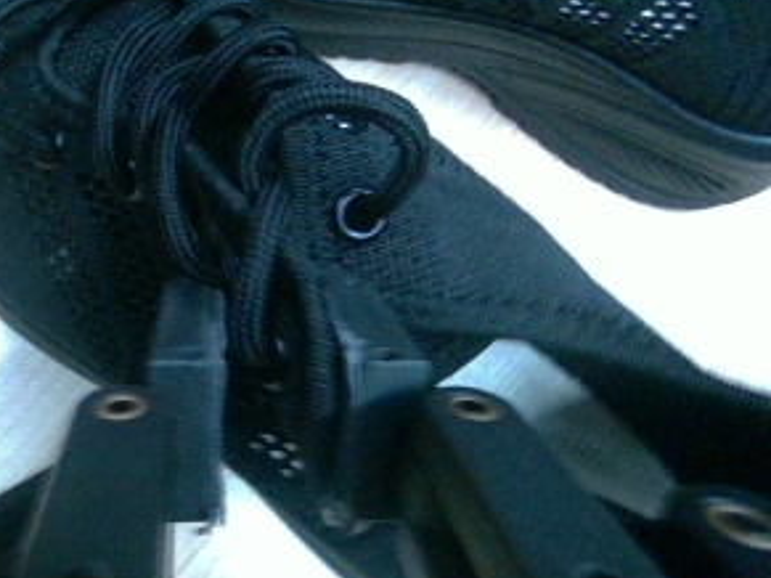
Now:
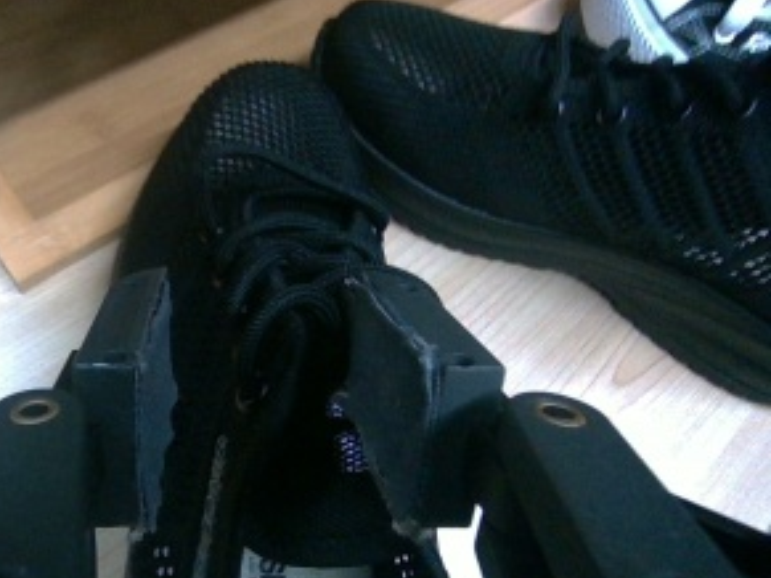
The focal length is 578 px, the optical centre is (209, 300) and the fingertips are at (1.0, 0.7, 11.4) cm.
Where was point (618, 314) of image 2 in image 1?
[499, 112]
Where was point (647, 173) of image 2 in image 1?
out of view
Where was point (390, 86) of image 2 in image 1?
out of view
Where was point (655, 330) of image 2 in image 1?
[541, 127]
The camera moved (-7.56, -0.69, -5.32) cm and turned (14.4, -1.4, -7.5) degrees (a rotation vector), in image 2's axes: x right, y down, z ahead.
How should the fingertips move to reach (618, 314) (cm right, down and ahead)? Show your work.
In image 1: (499, 112)
Lens distortion: small
With the camera's turn undone = (499, 112) rotated by (-14.4, 1.4, 7.5) degrees = (517, 300)
Disparity in x = 517 - 618 = -101 px
Pixels from centre = 517 - 209 = 308 px
Depth = (focal length * move right - pixels from centre * move ahead) / disparity = (578 * (-7.56) - 308 * (-5.32)) / (-101) = (-4369.68 - (-1638.56)) / (-101) = -2731.12 / (-101) = 27.0 cm
Right of the camera ~ 19.3 cm
Down from the camera ~ 0.7 cm
From the fingertips = (right, down, depth) - fingertips = (19.3, 0.7, 27.0) - (1.0, 0.7, 11.4) = (18.3, 0.0, 15.6) cm
Between the fingers? no
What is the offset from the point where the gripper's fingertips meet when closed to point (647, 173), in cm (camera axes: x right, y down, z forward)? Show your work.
In image 1: out of view, so can't triangulate
Estimated depth ~ 20.5 cm
Right of the camera ~ 15.7 cm
Down from the camera ~ -4.6 cm
From the fingertips = (right, down, depth) - fingertips = (15.7, -4.6, 20.5) - (1.0, 0.7, 11.4) = (14.7, -5.3, 9.1) cm
Between the fingers? no
